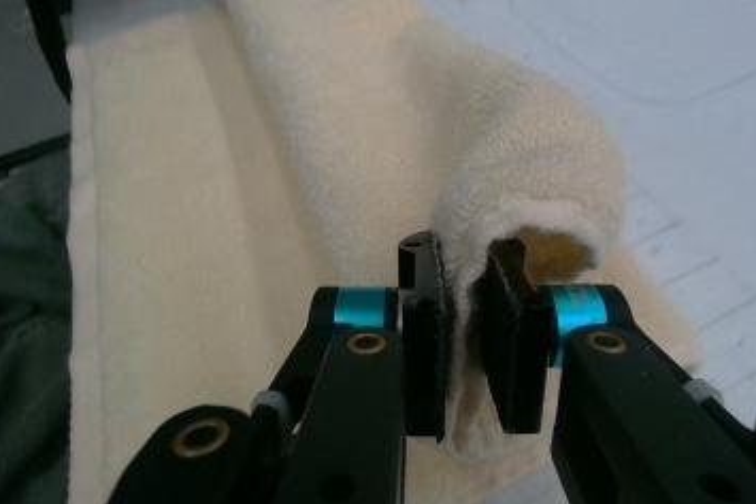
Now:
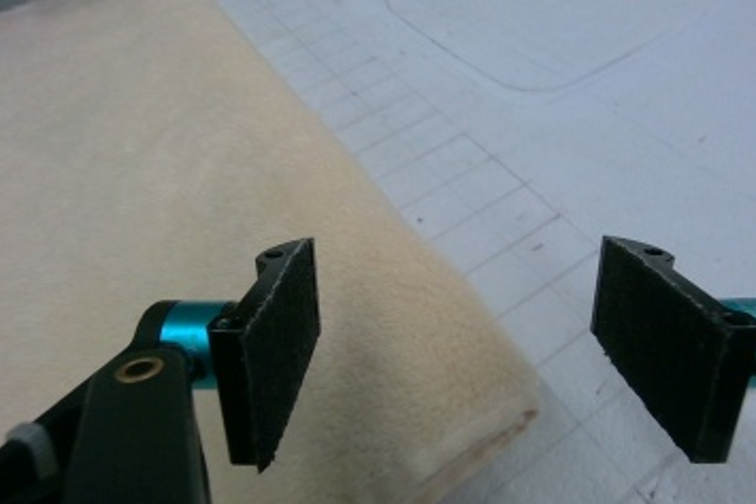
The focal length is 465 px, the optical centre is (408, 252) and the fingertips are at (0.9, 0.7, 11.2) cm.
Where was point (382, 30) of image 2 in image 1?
[507, 32]
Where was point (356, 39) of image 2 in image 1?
[482, 38]
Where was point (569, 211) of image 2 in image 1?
[687, 220]
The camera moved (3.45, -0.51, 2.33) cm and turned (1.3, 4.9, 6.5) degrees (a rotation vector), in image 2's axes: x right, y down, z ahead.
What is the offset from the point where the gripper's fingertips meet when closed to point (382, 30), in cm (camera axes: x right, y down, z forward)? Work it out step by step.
In image 1: (507, 32)
Lens distortion: small
Corrected for the turn = (507, 32) rotated by (-1.3, -4.9, -6.5) degrees = (441, 40)
Parallax in x = 441 - 382 = 59 px
Pixels from centre = 441 - 408 = 33 px
Depth = (focal length * move right - pixels from centre * move ahead) / parallax = (465 * 3.45 - 33 * 2.33) / 59 = (1604.25 - 76.89) / 59 = 1527.36 / 59 = 25.9 cm
Right of the camera = (x - centre x) * depth / focal length = (382 - 408) * 25.9 / 465 = -1.4 cm
Down from the camera = (y - centre y) * depth / focal length = (30 - 252) * 25.9 / 465 = -12.4 cm
Offset = (right, down, depth) - fingertips = (-1.4, -12.4, 25.9) - (0.9, 0.7, 11.2) = (-2.3, -13.1, 14.7) cm
Between the fingers? no
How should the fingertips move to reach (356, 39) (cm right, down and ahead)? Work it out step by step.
In image 1: (482, 38)
Lens distortion: small
Corrected for the turn = (482, 38) rotated by (-1.3, -4.9, -6.5) degrees = (418, 48)
Parallax in x = 418 - 356 = 62 px
Pixels from centre = 418 - 408 = 10 px
Depth = (focal length * move right - pixels from centre * move ahead) / parallax = (465 * 3.45 - 10 * 2.33) / 62 = (1604.25 - 23.3) / 62 = 1580.95 / 62 = 25.5 cm
Right of the camera = (x - centre x) * depth / focal length = (356 - 408) * 25.5 / 465 = -2.9 cm
Down from the camera = (y - centre y) * depth / focal length = (39 - 252) * 25.5 / 465 = -11.7 cm
Offset = (right, down, depth) - fingertips = (-2.9, -11.7, 25.5) - (0.9, 0.7, 11.2) = (-3.8, -12.4, 14.3) cm
Between the fingers? no
